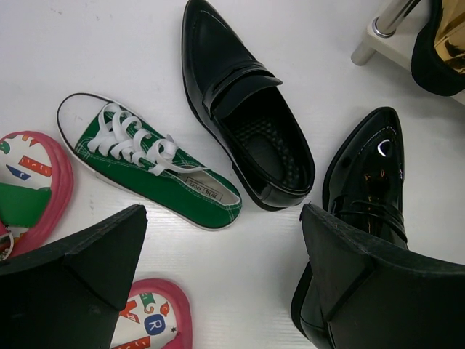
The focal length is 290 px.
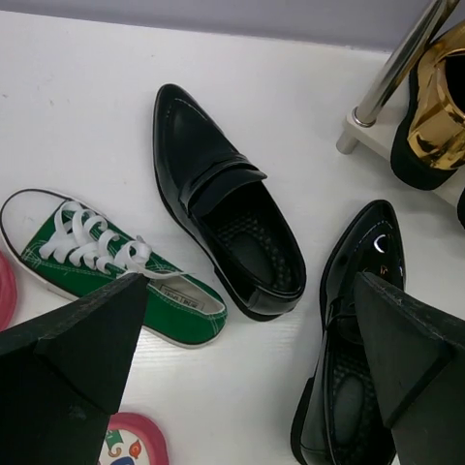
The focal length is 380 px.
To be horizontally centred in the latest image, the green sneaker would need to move right.
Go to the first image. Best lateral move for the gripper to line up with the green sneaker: left.
